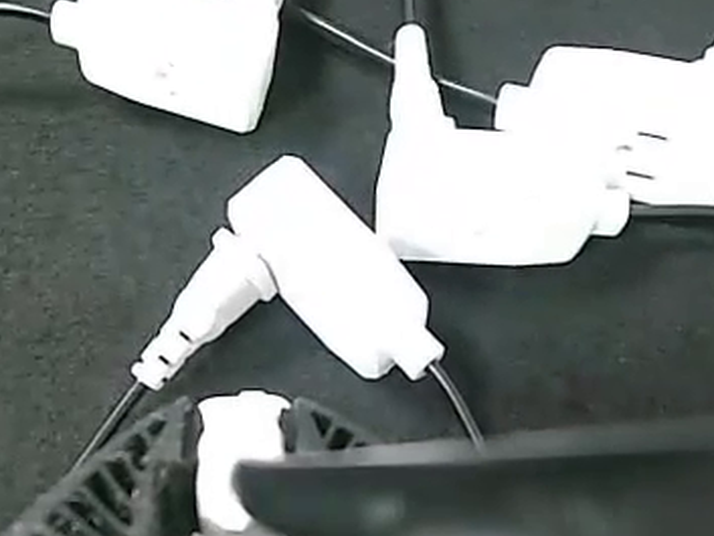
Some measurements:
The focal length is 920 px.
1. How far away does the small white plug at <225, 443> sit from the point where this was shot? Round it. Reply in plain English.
From the viewpoint of this photo, the small white plug at <225, 443> is 12 centimeters away.
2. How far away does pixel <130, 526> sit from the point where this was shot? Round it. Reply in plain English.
From the viewpoint of this photo, pixel <130, 526> is 10 centimeters away.
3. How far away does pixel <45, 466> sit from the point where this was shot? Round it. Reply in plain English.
From the viewpoint of this photo, pixel <45, 466> is 21 centimeters away.
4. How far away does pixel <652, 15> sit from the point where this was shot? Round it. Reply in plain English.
From the viewpoint of this photo, pixel <652, 15> is 25 centimeters away.
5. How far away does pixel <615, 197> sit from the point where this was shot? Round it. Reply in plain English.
From the viewpoint of this photo, pixel <615, 197> is 21 centimeters away.
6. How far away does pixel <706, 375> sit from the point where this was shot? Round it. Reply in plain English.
From the viewpoint of this photo, pixel <706, 375> is 21 centimeters away.
